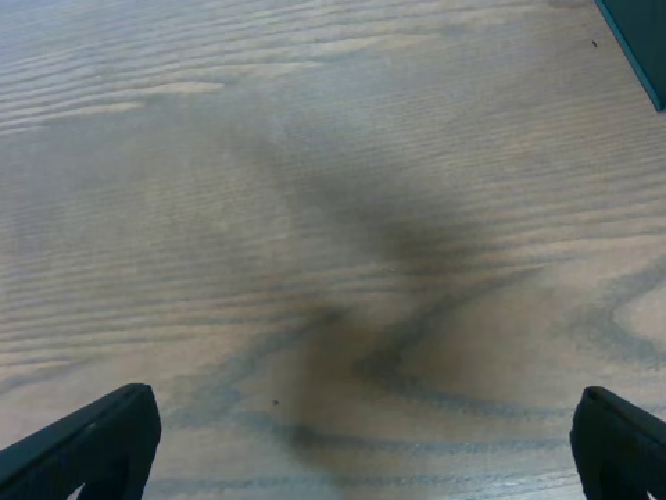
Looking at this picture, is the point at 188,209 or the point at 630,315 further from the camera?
the point at 188,209

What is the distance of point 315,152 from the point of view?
29.2 cm

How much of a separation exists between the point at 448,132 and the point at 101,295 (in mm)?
233

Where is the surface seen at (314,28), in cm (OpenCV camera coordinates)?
(-1.4, -16.6, 33.8)

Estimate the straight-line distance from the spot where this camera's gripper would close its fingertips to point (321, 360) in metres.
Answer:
0.144

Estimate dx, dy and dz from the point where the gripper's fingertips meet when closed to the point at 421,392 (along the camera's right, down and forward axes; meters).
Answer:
(0.039, 0.037, 0.127)

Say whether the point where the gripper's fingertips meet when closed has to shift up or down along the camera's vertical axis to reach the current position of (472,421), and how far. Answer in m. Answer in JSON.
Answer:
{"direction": "down", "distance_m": 0.049}

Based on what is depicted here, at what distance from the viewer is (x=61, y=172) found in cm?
32.2

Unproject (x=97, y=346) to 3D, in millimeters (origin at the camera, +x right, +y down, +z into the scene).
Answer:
(-133, 55, 263)

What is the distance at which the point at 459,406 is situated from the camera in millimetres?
216

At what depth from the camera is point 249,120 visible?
0.312 metres

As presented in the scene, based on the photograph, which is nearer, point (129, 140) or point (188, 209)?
point (188, 209)

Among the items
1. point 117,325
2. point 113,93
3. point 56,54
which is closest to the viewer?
point 117,325

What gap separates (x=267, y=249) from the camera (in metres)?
0.269

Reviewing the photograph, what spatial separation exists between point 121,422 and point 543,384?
7.58 inches

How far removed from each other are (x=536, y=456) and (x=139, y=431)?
0.593 ft

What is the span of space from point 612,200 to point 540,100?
0.080m

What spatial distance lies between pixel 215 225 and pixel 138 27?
0.207 metres

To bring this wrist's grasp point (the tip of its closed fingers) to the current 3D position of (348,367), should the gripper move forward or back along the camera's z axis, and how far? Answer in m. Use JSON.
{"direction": "forward", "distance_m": 0.138}

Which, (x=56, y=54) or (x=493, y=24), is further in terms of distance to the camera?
(x=56, y=54)

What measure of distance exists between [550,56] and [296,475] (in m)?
0.297

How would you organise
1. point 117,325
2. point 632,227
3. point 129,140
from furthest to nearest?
1. point 129,140
2. point 117,325
3. point 632,227

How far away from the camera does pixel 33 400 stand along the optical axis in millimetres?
257

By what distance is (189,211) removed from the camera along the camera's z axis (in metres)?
0.290

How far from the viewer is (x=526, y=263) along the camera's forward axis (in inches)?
9.38

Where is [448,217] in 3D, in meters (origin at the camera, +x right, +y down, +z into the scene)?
(0.067, -0.019, 0.257)

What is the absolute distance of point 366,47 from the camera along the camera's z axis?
0.321m
